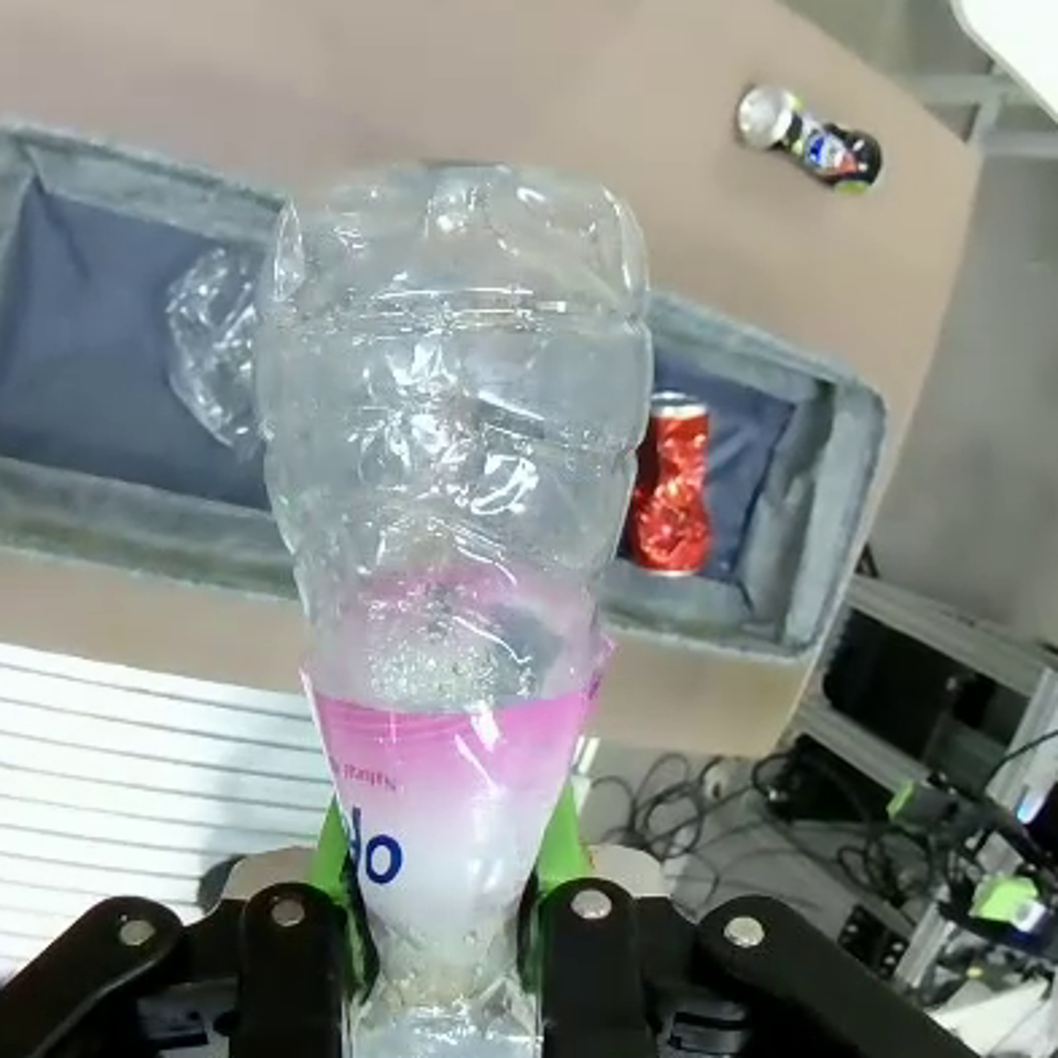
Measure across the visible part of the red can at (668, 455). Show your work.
Actual span: about 13.2 cm
Opposite edges: (668, 391), (668, 574)
Span in pixels = 574 - 391 = 183 px
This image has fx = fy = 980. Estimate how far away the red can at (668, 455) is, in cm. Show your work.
Depth = focal length * actual span / span in pixels = 980 * 13.2 / 183 = 70.7 cm
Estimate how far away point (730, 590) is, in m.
0.756
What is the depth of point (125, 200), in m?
0.524
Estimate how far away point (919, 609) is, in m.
1.684
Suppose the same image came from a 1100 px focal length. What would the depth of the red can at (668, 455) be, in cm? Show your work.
Depth = focal length * actual span / span in pixels = 1100 * 13.2 / 183 = 79.3 cm
